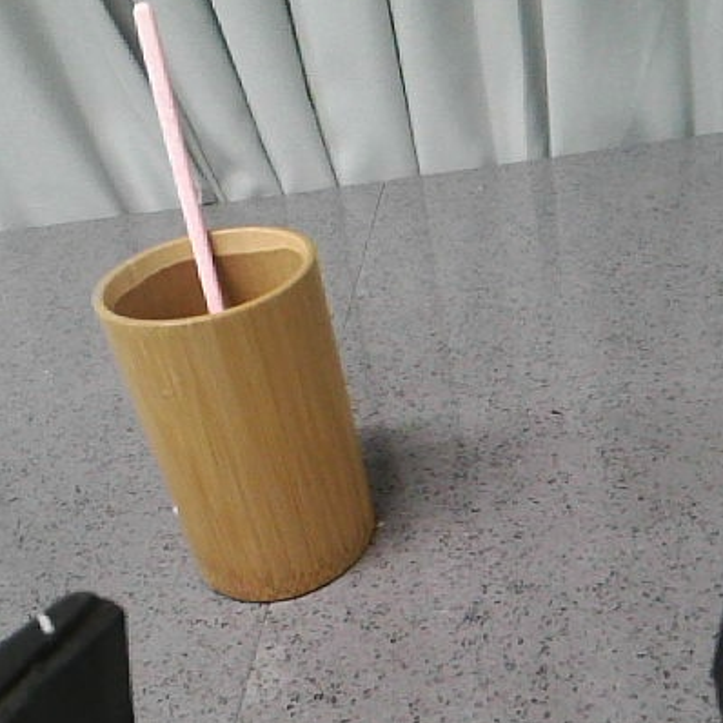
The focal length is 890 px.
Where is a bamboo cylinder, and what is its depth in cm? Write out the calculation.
Position in the image: (237, 389)
Opposite edges: (148, 437), (346, 392)
Apparent size = √((346 - 148)² + (437 - 392)²) = 203 px
Real size ≈ 7.6 cm
Depth = focal length × real size / apparent size = 890 × 7.6 / 203 = 33.3 cm
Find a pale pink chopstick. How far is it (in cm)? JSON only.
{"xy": [169, 122], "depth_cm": 33.1}
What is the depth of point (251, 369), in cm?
30.8
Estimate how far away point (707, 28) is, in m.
0.677
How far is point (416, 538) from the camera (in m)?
0.384
